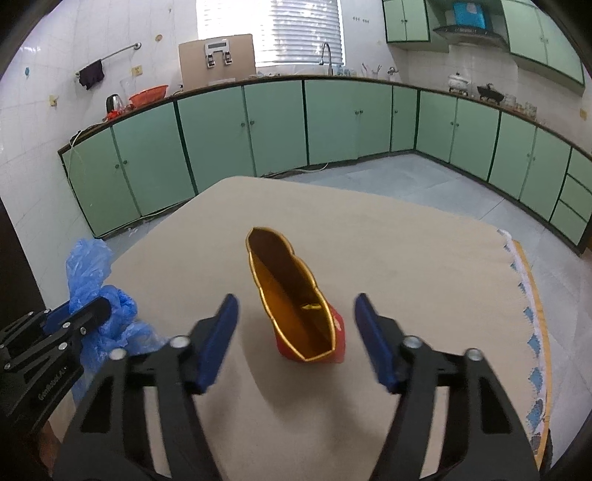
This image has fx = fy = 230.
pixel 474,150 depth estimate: 1.45 metres
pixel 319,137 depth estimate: 1.59 metres
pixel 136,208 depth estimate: 1.25 metres
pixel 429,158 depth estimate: 1.98 metres
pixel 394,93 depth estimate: 1.61 metres
